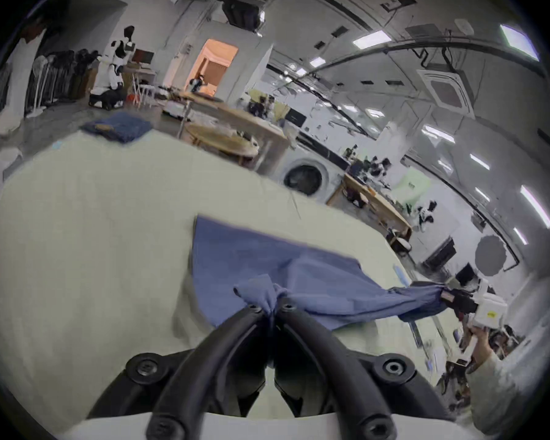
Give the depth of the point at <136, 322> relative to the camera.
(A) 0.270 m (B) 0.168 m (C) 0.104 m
B
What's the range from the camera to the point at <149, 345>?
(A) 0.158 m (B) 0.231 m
A
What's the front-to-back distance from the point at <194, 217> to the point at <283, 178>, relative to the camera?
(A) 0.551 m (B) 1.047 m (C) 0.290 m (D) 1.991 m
B
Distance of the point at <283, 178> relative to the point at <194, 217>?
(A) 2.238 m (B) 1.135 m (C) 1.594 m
B
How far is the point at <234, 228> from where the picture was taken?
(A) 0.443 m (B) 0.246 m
A
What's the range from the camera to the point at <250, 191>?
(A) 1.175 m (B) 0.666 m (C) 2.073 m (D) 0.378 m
B
